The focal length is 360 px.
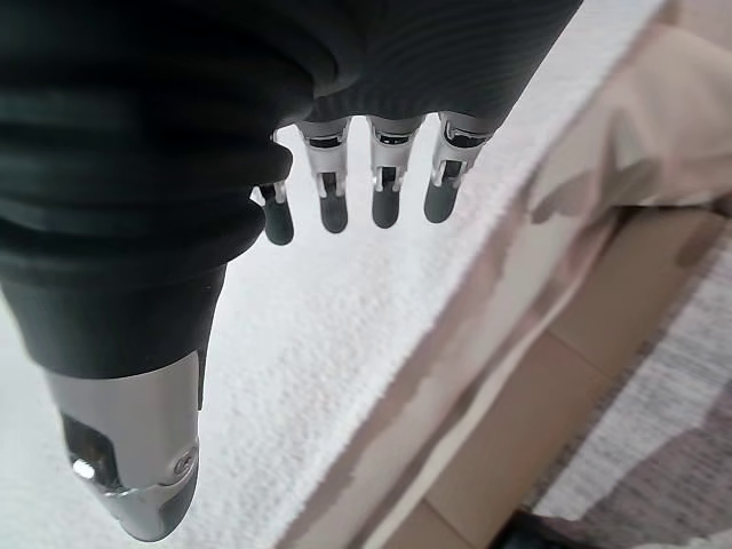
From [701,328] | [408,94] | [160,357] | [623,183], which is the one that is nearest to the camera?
[160,357]

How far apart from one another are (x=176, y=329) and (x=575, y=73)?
1.227 feet

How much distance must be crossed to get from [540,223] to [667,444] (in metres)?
0.446

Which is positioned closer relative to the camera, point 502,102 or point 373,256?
point 502,102

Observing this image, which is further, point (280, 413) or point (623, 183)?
point (623, 183)

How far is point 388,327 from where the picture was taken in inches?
11.51

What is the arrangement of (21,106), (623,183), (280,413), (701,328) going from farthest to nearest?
1. (701,328)
2. (623,183)
3. (280,413)
4. (21,106)

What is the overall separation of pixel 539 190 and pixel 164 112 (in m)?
0.328

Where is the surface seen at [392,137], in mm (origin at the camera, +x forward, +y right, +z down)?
(136, 17, -57)

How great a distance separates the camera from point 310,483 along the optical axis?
0.296 metres

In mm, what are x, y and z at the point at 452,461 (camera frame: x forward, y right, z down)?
(405, 118, 192)

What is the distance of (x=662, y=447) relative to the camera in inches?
20.23

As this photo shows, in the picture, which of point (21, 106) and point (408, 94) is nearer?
point (21, 106)

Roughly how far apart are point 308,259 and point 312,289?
29mm

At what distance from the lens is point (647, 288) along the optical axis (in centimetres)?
41.9

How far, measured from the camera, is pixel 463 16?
6.8cm

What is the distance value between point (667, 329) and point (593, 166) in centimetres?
42.9

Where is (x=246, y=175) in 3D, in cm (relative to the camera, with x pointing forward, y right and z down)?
(6.1, -1.7, -1.9)

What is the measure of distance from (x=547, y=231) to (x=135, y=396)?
0.356 m

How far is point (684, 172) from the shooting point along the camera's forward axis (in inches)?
15.77

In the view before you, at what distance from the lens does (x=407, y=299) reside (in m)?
0.293

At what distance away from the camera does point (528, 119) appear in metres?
0.300

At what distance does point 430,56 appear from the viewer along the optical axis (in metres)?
0.077
